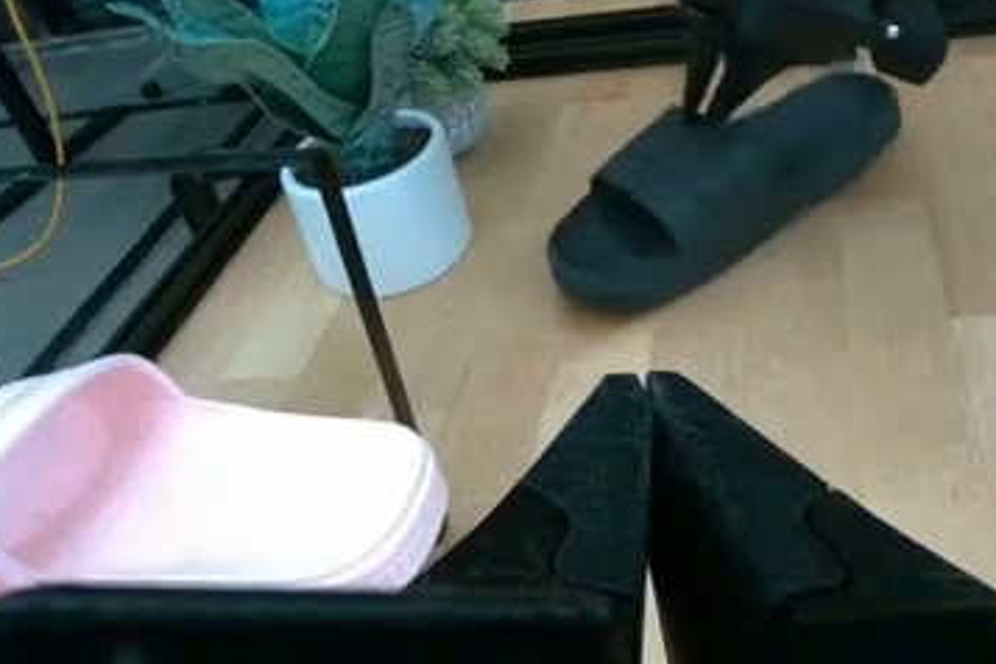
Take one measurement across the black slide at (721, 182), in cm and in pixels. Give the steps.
Physical size ≈ 8.9 cm
Edges: (672, 110), (762, 241)
Apparent size = sqrt((762 - 672)^2 + (241 - 110)^2) = 159 px
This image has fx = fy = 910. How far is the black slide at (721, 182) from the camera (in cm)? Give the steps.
Depth = focal length * physical size / apparent size = 910 * 8.9 / 159 = 50.9 cm
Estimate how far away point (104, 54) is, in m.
3.94
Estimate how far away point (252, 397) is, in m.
0.48
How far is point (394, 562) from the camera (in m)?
0.30
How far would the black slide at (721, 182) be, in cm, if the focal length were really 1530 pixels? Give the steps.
Depth = focal length * physical size / apparent size = 1530 * 8.9 / 159 = 85.6 cm
